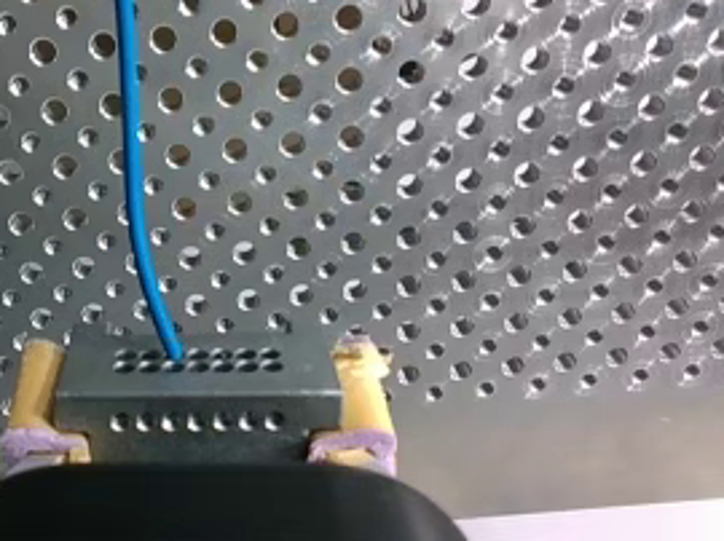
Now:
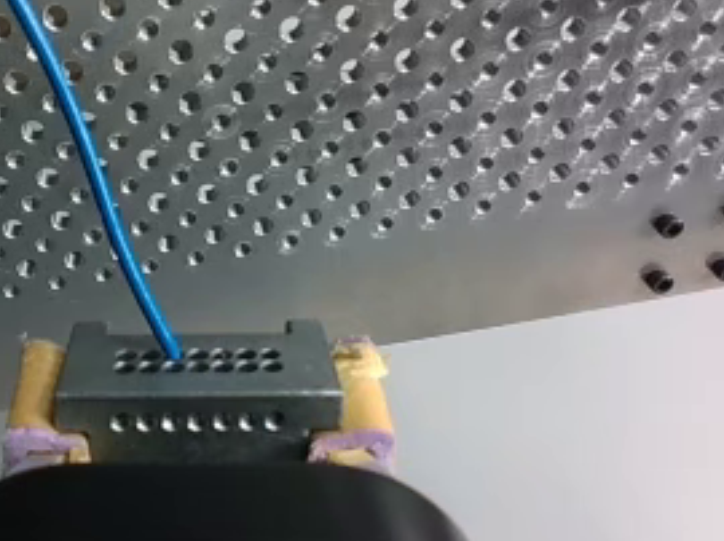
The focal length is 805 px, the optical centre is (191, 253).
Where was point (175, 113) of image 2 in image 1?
[448, 241]
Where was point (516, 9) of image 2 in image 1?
out of view
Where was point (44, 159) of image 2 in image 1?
[303, 275]
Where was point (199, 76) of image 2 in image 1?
[482, 206]
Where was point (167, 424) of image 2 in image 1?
moved
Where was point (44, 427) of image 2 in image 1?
on the gripper
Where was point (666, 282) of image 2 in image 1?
out of view
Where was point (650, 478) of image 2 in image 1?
out of view
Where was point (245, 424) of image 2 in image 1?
moved
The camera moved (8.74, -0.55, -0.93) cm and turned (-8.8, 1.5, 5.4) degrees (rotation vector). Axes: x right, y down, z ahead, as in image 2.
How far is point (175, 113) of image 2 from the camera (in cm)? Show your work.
In image 1: (448, 241)
Lens distortion: small
Corrected for the turn = (448, 241) rotated by (8.8, -1.5, -5.4) degrees = (421, 93)
Parallax in x = 421 - 175 = 246 px
Pixels from centre = 421 - 191 = 230 px
Depth = (focal length · move right - pixels from centre · move ahead) / parallax = (805 · 8.74 - 230 · (-0.93)) / 246 = (7035.7 - (-213.9)) / 246 = 7249.6 / 246 = 29.5 cm
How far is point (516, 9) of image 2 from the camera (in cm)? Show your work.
In image 1: out of view, so can't triangulate
Depth by eye ≈ 28.3 cm
